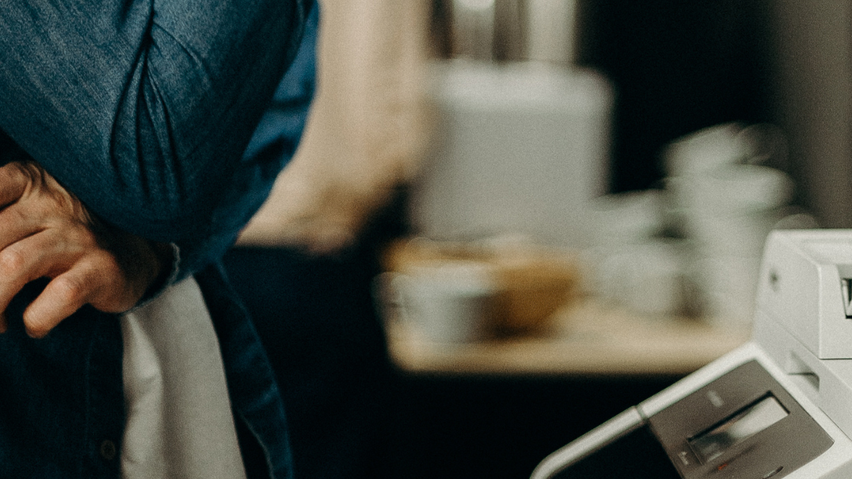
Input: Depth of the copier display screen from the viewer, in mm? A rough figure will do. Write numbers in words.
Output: Eight hundred seven millimetres
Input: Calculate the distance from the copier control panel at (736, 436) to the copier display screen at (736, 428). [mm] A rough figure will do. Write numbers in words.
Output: Seventeen millimetres
